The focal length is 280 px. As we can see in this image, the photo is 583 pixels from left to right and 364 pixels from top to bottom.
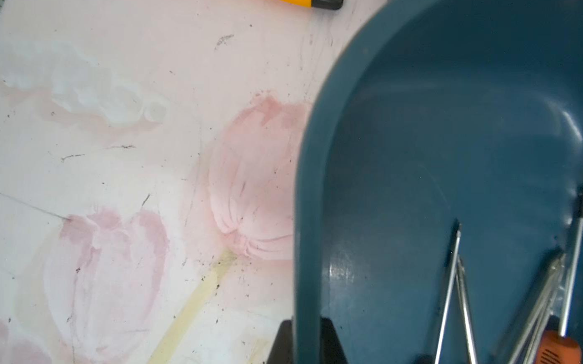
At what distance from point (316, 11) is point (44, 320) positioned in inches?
10.85

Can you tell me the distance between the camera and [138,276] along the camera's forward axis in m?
0.198

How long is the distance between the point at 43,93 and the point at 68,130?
0.035 meters

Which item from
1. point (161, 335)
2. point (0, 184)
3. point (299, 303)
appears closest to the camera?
point (299, 303)

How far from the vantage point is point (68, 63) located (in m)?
0.217

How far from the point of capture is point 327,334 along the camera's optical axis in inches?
3.36

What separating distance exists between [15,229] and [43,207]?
0.025 metres

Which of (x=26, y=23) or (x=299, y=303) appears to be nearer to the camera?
(x=299, y=303)

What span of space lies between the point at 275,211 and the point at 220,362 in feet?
0.321

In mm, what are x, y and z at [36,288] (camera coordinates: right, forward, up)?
(-177, 206, -69)

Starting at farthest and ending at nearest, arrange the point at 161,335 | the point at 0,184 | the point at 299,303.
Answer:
the point at 0,184 → the point at 161,335 → the point at 299,303

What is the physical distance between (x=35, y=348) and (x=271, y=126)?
215mm

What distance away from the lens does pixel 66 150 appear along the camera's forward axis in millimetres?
212

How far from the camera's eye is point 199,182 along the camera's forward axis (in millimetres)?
197

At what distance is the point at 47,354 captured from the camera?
0.202 m

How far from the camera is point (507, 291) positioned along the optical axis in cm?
14.3

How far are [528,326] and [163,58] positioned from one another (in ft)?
0.901

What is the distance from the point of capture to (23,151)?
21.6 centimetres

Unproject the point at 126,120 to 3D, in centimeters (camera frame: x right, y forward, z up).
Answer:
(-11.8, 20.8, 4.1)

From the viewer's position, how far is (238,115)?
0.649ft

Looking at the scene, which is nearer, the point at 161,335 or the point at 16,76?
the point at 161,335

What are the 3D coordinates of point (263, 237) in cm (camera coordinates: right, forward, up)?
(-1.8, 18.9, -3.4)

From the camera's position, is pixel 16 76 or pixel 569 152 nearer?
pixel 569 152
